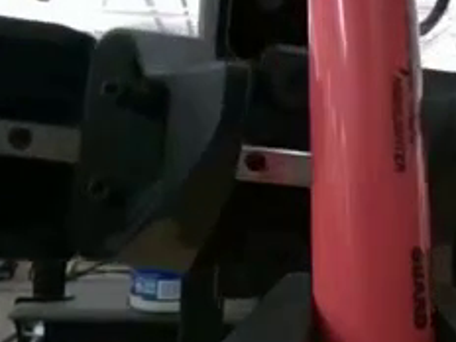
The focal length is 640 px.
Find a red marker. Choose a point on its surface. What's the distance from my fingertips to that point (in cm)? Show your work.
Where the fingertips would meet: pixel (379, 307), depth ≈ 11.0 cm
Red marker: pixel (370, 132), depth ≈ 9.2 cm
Forward = object depth − fingertip depth = 9.2 − 11.0 = -1.8 cm
Right of the fingertips ≈ -0.3 cm
Down from the fingertips ≈ -2.8 cm
Distance = √(forward² + right² + down²) = √((-1.8)² + (-0.3)² + (-2.8)²) = 3.3 cm
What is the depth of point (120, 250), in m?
0.14
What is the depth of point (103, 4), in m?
4.85
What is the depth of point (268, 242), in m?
0.18
